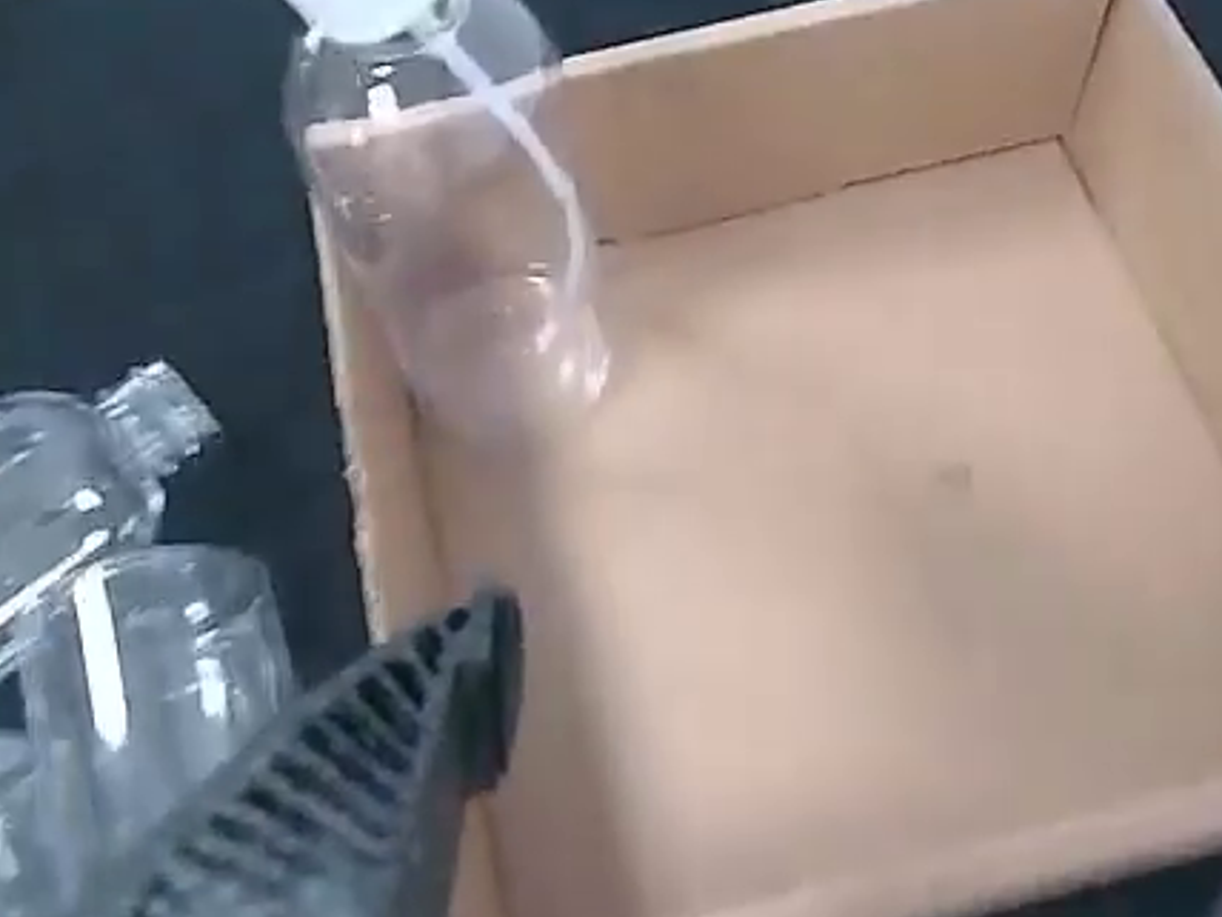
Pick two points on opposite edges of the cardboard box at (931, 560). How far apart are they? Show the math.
Actual span ≈ 14.8 cm
Endpoints: (785, 12), (1022, 897)
Apparent span = √((1022 - 785)² + (897 - 12)²) = 916 px
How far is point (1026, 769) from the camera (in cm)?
21.7
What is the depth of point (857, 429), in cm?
23.9
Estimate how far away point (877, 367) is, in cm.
24.5
